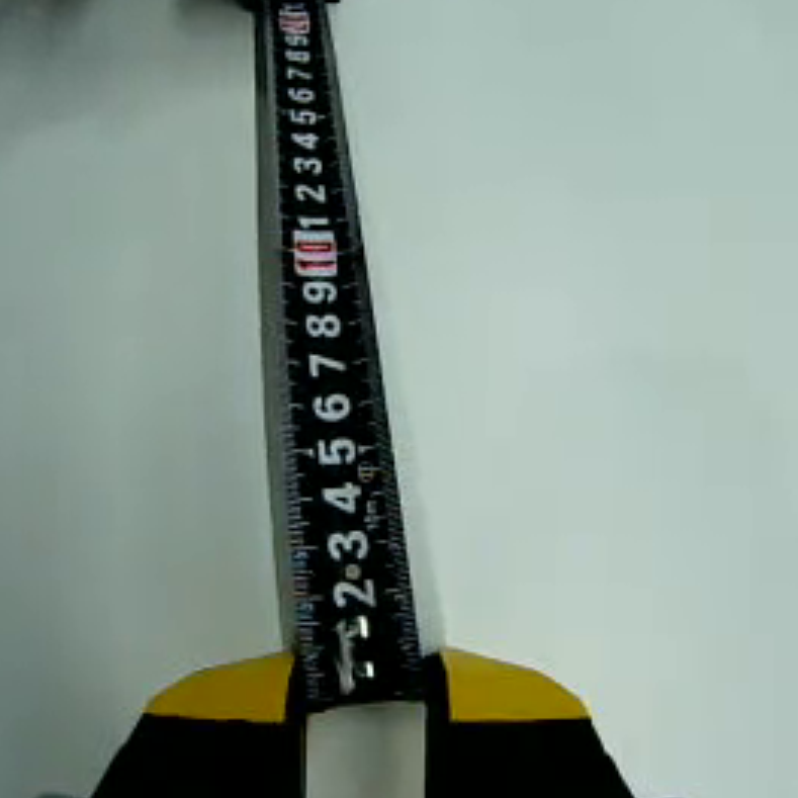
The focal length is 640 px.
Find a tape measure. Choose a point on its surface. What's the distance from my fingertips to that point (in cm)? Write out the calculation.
Where the fingertips would meet: at (385, 626), depth ≈ 12.5 cm
Tape measure: at (356, 641), depth ≈ 10.6 cm
Forward = object depth - fingertip depth = 10.6 - 12.5 = -1.9 cm
Right of the fingertips ≈ -0.6 cm
Down from the fingertips ≈ -0.6 cm
Straight-line distance = sqrt(forward^2 + right^2 + down^2) = sqrt((-1.9)^2 + (-0.6)^2 + (-0.6)^2) = 2.1 cm
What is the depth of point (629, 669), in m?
0.122
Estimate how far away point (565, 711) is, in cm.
8.0
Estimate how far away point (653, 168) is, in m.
0.178
